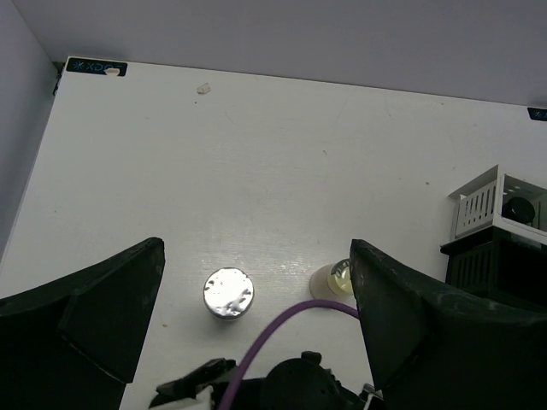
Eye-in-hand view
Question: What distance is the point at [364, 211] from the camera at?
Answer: The point at [364, 211] sits about 60.5 centimetres away.

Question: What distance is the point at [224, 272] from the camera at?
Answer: The point at [224, 272] sits about 39.2 centimetres away.

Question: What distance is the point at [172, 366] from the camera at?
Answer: The point at [172, 366] sits about 47.9 centimetres away.

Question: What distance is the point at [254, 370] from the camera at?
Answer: The point at [254, 370] sits about 49.0 centimetres away.

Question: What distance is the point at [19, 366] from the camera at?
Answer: The point at [19, 366] sits about 6.4 centimetres away.

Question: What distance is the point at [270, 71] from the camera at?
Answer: The point at [270, 71] sits about 68.0 centimetres away.

